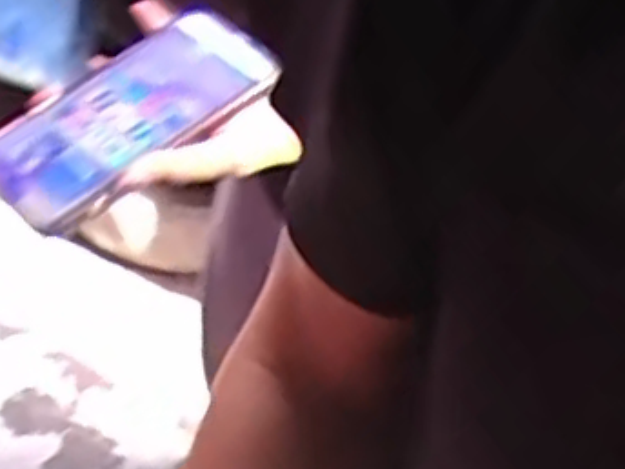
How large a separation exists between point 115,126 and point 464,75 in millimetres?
352

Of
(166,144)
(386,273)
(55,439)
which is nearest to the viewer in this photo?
(386,273)

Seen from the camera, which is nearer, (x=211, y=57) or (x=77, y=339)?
(x=211, y=57)

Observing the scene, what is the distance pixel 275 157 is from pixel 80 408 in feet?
3.67

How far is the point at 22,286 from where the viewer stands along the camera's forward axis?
169.5 centimetres

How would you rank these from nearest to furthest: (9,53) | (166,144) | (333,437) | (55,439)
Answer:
1. (333,437)
2. (166,144)
3. (9,53)
4. (55,439)

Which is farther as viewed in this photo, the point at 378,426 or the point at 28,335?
the point at 28,335

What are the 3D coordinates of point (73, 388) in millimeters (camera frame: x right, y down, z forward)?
(-365, 234, 1610)

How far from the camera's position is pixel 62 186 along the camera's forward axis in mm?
550

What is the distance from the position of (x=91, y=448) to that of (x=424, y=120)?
1378 mm

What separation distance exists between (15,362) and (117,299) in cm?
18.3

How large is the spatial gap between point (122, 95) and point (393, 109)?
1.065 ft

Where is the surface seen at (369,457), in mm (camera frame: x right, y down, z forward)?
(20, 79, 375)

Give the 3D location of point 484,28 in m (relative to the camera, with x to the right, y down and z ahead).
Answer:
(0.039, -0.046, 0.242)

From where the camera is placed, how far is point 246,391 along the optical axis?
409 millimetres

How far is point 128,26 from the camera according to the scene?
0.66m

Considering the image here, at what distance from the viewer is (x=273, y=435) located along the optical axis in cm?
39.5

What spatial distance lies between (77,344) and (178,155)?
45.80 inches

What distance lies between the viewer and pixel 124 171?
0.54 m

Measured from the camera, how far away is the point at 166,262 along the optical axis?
5.514ft

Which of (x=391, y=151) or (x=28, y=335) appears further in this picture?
(x=28, y=335)

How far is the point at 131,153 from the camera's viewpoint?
1.808 feet

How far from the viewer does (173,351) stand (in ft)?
5.34
